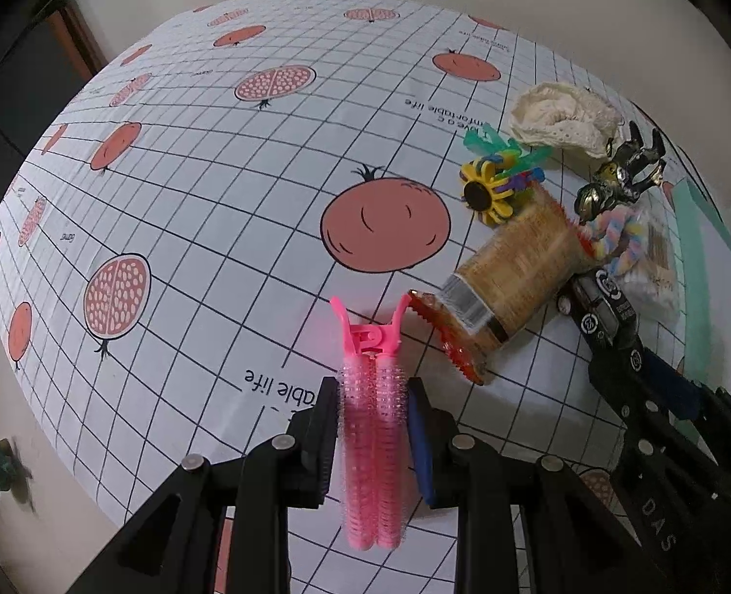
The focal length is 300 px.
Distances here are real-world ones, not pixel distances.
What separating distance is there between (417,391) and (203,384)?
0.109 metres

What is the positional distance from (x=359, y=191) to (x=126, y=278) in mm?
163

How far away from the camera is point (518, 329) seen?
12.3 cm

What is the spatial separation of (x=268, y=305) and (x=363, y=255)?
2.18 inches

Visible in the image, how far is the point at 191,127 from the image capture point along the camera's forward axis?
7.52 inches

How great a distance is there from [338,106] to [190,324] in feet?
0.596

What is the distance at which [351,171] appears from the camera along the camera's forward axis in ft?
0.567

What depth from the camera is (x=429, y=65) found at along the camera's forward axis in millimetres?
217

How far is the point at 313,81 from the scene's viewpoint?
20.5 centimetres

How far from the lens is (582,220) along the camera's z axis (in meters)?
0.159

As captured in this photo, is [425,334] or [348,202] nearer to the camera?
[425,334]

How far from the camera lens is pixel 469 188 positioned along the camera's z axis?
0.147 m

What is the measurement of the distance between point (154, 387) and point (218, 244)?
9.0cm

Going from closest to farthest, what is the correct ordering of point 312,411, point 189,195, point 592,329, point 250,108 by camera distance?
point 312,411 → point 592,329 → point 189,195 → point 250,108

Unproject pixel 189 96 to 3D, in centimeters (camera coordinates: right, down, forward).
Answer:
(-17.3, -20.1, 20.7)

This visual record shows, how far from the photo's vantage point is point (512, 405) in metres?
0.134

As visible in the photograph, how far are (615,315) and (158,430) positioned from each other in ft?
0.840

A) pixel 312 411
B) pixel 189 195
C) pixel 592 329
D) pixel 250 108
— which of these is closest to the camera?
pixel 312 411

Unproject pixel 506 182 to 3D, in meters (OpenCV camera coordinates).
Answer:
(0.070, -0.058, 0.131)

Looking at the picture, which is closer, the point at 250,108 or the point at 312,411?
the point at 312,411

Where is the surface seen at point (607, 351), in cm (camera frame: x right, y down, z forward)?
(12.5, 2.7, 11.5)

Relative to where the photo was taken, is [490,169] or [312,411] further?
[490,169]

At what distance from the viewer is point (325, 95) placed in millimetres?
198
